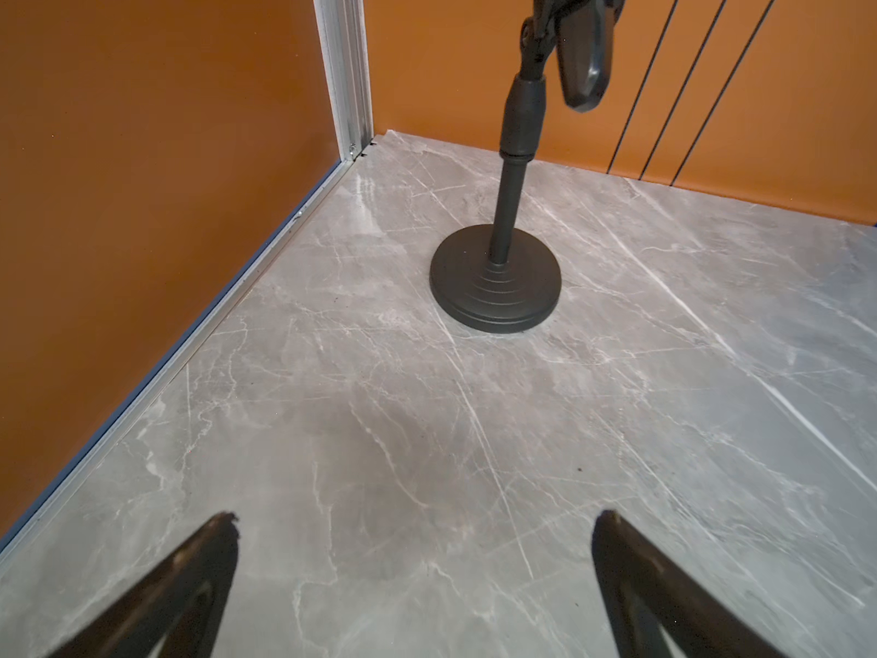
- How far does the TCP still need to travel forward to reach the level of the round-based stand at (496, 286) in millimetres? Digits only.
= 216
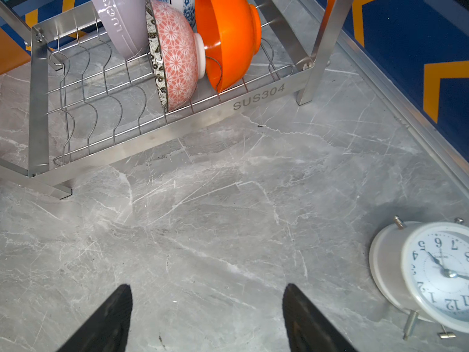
- How far does the TCP still need to travel forward to reach the level of the white alarm clock at (447, 279) in millimetres? Digits only.
= 61
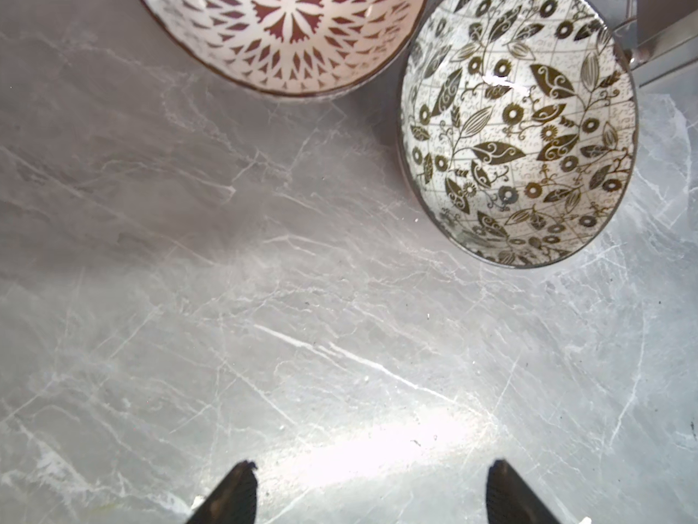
- How far does the TCP still need to travel forward to reach the level of the leaf-patterned bowl at (520, 116) in millimetres? Digits only.
= 159
